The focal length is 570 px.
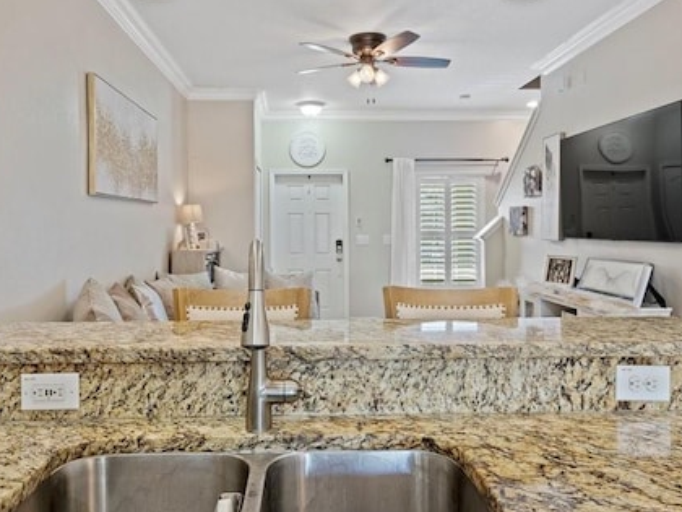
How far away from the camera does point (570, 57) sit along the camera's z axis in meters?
4.55

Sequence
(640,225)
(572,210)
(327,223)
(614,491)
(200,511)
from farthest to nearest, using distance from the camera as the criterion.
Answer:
(327,223), (572,210), (640,225), (200,511), (614,491)

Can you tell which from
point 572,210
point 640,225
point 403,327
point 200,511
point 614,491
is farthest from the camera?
point 572,210

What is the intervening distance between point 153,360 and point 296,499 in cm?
40

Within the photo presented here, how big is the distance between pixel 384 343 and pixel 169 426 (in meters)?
0.47

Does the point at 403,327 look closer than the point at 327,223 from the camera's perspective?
Yes

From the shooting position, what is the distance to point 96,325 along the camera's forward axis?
1.46 m

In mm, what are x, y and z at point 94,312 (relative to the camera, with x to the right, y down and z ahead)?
(-1095, 252, 2506)

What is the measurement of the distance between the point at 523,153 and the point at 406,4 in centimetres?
239

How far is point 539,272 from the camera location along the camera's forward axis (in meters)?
5.18

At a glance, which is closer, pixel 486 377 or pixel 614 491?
pixel 614 491

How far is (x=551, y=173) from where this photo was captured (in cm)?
479

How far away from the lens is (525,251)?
5.59 metres

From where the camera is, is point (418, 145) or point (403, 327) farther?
point (418, 145)

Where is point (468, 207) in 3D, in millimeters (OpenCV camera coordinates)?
(1549, -600, 7038)

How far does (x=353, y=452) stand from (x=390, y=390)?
0.58 feet

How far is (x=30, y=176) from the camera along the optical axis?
2338 mm

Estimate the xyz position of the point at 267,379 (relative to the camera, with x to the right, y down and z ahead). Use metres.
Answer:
(-0.15, 0.24, 1.12)

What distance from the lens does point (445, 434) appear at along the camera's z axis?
3.62 ft

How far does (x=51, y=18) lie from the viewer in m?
2.53

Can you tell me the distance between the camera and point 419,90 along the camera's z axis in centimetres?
575

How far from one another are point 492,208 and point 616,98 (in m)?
3.09

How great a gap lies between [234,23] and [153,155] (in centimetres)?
118
